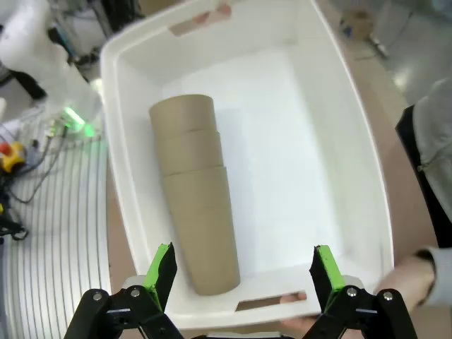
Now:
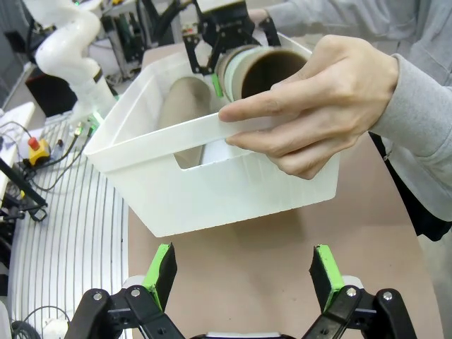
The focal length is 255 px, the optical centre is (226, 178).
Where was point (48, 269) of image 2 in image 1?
[37, 294]
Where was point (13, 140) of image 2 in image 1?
out of view
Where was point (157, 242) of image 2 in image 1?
hidden
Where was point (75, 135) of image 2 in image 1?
[49, 137]
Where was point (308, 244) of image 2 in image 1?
hidden
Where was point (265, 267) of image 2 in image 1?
[276, 320]
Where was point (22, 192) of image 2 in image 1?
[0, 207]
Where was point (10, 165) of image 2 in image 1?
out of view
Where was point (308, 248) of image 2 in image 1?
hidden
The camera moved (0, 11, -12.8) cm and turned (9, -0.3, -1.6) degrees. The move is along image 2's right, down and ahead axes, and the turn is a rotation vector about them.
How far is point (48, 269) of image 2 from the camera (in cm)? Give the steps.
Same point in image 1: (37, 294)
Lens distortion: too large to triangulate
Depth ≈ 57.1 cm
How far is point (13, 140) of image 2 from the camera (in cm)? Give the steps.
Same point in image 1: out of view, so can't triangulate
Depth ≈ 72.8 cm
